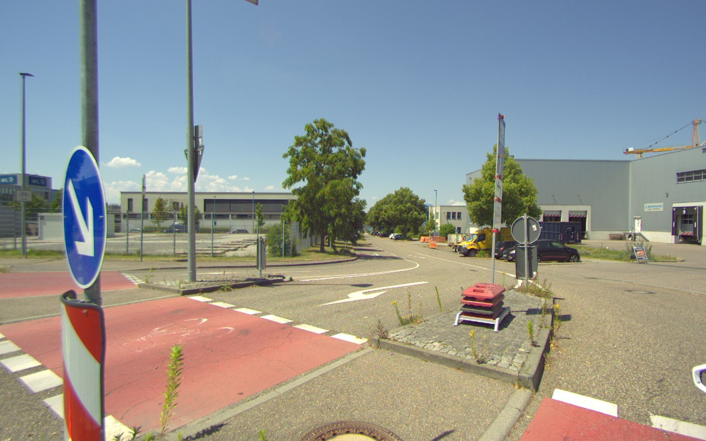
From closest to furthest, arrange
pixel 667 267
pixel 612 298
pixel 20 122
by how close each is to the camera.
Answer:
1. pixel 612 298
2. pixel 20 122
3. pixel 667 267

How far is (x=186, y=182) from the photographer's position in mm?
7723

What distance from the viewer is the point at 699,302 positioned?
8226 mm

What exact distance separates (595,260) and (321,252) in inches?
648

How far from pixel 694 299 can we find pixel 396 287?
7222 mm

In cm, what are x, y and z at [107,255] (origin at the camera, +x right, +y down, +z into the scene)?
(-1036, 141, 1545)

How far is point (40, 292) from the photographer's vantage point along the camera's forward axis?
723cm

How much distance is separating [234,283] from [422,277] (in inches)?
227

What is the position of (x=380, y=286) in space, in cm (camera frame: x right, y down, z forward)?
(63, 146, 841)

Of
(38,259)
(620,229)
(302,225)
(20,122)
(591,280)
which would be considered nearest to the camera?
(591,280)

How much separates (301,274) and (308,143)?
17739mm

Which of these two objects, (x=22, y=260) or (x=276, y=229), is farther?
(x=276, y=229)

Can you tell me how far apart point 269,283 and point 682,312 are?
8.21 m

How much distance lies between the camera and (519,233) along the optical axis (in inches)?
325

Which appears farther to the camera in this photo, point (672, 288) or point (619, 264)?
point (619, 264)

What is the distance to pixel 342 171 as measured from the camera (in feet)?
85.2

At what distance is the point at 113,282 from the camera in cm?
861

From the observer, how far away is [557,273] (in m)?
14.8

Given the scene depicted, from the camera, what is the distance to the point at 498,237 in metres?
31.6

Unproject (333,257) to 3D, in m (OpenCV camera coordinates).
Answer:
(-1.04, 1.87, 19.40)

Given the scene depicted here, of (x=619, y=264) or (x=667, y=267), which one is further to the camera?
(x=619, y=264)

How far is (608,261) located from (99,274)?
968 inches

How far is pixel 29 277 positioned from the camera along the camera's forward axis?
958 cm
